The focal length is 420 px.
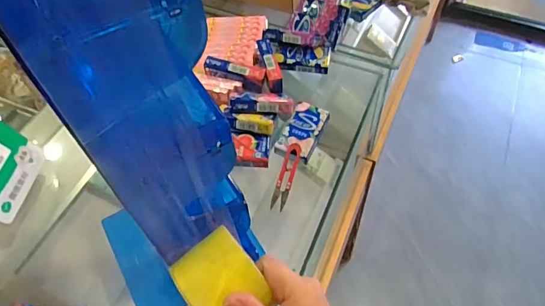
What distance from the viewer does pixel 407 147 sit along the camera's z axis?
157.7cm

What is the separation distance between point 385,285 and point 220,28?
949mm

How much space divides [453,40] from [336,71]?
1.303 meters

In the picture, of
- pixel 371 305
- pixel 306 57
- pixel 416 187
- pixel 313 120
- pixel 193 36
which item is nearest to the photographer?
pixel 193 36

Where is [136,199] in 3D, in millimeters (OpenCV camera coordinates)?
(-98, 33, 316)

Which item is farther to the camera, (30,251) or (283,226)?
(283,226)

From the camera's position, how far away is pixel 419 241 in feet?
4.669

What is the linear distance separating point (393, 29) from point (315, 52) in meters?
0.468

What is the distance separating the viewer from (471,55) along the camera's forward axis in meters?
1.837

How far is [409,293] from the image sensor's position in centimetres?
128.7

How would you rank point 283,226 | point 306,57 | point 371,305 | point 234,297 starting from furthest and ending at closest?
1. point 371,305
2. point 283,226
3. point 306,57
4. point 234,297

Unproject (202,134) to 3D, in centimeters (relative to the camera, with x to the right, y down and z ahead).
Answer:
(-4.9, -1.3, 30.5)

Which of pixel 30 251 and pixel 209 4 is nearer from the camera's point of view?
pixel 30 251

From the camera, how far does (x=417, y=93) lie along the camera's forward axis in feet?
5.329

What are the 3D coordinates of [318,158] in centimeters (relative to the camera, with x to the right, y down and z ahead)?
(9.6, 1.1, 87.4)

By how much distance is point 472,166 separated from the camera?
1548 millimetres

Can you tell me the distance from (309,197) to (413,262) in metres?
0.644

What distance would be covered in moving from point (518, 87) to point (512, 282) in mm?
823

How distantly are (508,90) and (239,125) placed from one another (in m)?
1.511

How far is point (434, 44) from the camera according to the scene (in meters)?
1.843

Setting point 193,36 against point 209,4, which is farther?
point 209,4

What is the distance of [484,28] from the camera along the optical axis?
1.876 meters

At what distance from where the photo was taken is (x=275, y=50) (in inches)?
27.77
